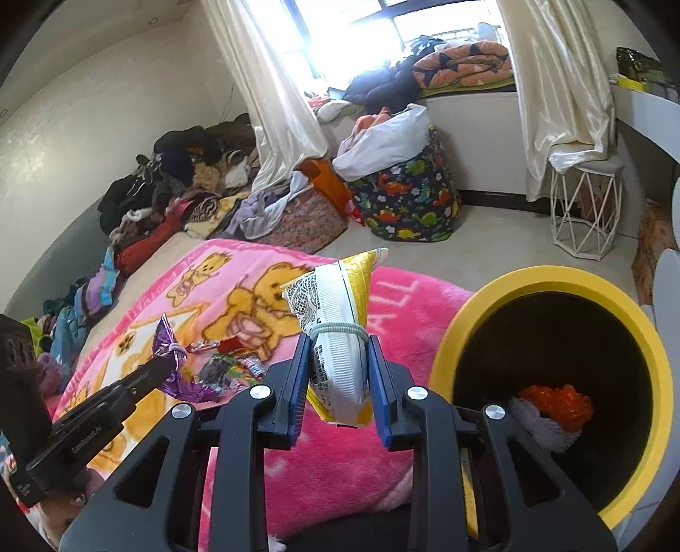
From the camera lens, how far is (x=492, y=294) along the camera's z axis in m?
0.21

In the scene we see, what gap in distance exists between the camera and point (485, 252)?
1.03m

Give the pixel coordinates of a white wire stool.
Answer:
(585, 212)

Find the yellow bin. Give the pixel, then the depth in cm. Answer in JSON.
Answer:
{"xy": [548, 278], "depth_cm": 20.5}

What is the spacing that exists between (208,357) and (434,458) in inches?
14.94

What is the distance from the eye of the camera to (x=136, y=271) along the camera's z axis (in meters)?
1.18

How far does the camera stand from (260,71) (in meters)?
1.27

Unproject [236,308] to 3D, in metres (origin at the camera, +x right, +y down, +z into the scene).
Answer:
(-0.172, 0.051, 0.415)

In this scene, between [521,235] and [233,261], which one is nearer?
[233,261]

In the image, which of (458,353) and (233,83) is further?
(233,83)

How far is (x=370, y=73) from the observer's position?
117.8 centimetres

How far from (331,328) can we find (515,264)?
1.08 metres

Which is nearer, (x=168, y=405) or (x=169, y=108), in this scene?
(x=168, y=405)

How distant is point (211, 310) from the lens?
429 millimetres

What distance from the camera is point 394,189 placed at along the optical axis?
1051 millimetres

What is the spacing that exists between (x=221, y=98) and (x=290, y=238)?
62.25 inches

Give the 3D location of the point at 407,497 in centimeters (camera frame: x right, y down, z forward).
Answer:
(7.1, 22.6, 19.1)

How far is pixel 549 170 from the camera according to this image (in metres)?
0.77

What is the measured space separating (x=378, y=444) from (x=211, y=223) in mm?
1662
